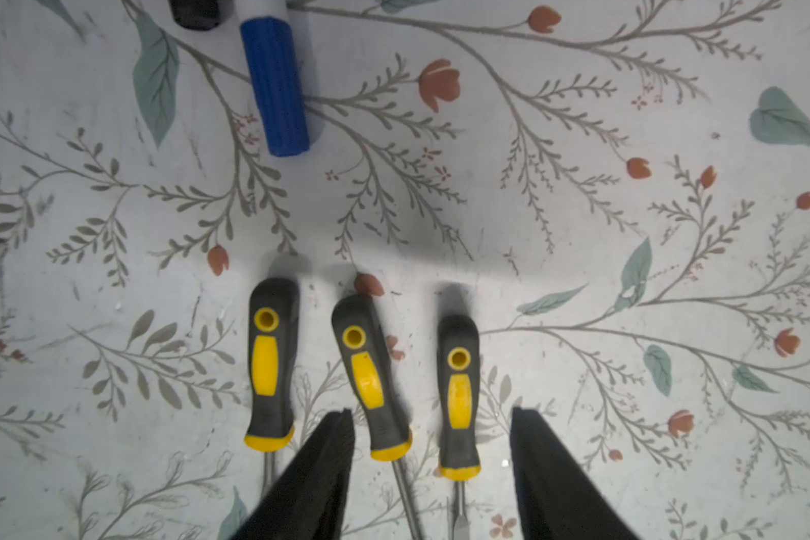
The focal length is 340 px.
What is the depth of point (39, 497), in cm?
13.9
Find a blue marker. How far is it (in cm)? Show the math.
Location: (259, 1)
Opposite edges: (244, 44), (291, 35)
Size in the image = sqrt((291 - 244)^2 + (44 - 35)^2) = 48 px
Actual size ≈ 1.4 cm
Distance from the camera = focal length * actual size / size in the image = 340 * 1.4 / 48 = 9.9 cm
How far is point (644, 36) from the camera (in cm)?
12.0
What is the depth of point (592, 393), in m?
0.140
